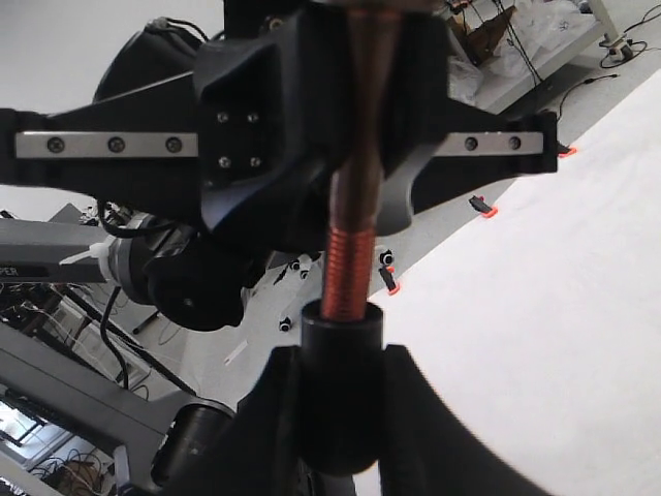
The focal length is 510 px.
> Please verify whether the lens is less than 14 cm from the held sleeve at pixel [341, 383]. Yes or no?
Yes
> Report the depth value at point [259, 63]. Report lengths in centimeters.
9.6 cm
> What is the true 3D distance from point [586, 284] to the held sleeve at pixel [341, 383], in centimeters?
45.1 cm
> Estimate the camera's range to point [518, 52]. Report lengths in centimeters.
232.5 cm
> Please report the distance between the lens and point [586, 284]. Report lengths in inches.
19.0 in
